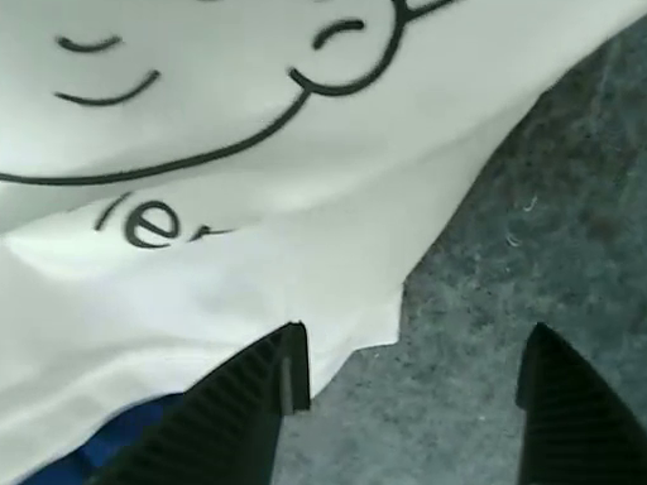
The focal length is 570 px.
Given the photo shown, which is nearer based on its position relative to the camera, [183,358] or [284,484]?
[183,358]

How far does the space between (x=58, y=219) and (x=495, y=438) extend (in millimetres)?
165

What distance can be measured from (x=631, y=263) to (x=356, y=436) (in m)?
0.109

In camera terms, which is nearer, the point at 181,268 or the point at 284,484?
the point at 181,268

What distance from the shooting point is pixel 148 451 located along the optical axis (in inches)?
3.60

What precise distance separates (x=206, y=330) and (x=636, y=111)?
0.431ft

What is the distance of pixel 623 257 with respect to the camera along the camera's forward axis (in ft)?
0.573

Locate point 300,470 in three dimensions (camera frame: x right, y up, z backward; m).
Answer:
(-0.009, -0.084, -0.211)

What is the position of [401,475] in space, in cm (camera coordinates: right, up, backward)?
(2.9, -8.8, -21.4)

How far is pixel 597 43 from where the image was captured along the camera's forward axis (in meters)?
0.135

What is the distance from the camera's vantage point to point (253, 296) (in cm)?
15.4

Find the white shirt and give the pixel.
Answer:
[257, 130]

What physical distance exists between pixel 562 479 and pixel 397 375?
4.26 inches

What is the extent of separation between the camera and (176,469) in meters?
0.089

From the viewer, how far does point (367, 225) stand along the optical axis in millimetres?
150

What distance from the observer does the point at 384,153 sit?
0.455ft

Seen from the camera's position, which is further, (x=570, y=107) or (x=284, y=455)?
(x=284, y=455)

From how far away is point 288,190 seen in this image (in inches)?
5.55
